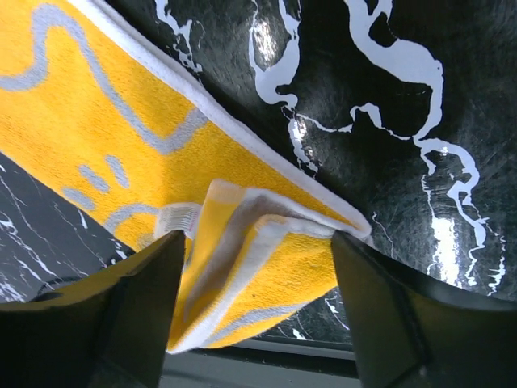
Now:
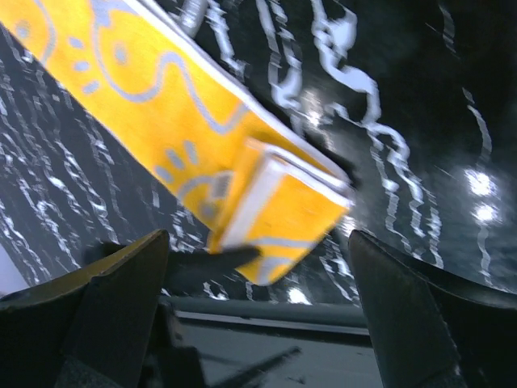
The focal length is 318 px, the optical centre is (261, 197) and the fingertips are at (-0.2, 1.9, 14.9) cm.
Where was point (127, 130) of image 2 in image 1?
[5, 132]
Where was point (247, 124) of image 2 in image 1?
[206, 142]
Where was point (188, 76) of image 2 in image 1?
[91, 53]
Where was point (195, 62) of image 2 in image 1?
[98, 28]
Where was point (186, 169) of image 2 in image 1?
[113, 193]
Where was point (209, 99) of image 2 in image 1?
[135, 96]
